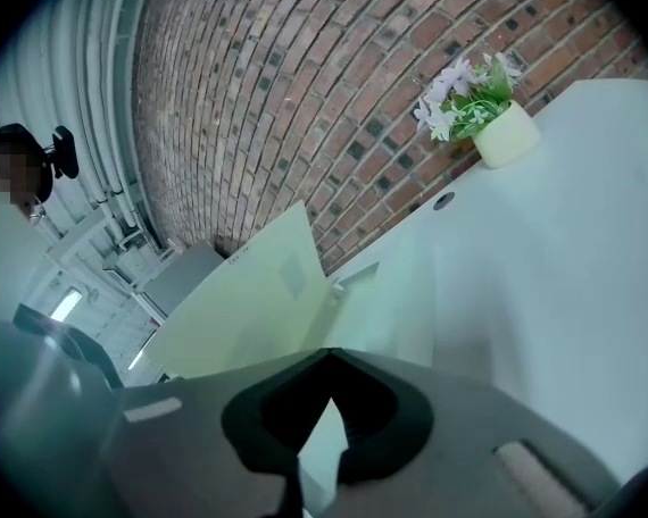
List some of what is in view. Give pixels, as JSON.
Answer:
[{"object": "cover", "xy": [250, 303]}]

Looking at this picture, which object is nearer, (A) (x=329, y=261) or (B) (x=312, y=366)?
(B) (x=312, y=366)

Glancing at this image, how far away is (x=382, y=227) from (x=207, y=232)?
1134mm

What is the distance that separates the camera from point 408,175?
401 mm

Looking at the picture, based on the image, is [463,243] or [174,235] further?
[174,235]

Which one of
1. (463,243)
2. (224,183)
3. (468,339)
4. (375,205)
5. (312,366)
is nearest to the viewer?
(312,366)

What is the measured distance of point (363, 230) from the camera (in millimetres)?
572

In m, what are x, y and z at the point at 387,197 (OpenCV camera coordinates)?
(0.181, -0.181, 0.466)

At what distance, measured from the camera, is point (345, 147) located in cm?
42.4

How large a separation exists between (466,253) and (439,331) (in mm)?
112

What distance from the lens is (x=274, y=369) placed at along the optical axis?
8.1 centimetres

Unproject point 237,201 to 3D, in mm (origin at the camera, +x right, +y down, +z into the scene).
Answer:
(-408, -270, 743)

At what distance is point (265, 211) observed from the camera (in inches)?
28.05

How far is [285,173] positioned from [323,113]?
23.3cm

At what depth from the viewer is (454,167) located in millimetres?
333

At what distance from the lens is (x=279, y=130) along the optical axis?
457 mm

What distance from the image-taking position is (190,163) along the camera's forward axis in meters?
0.701

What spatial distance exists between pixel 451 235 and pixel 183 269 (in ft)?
4.030
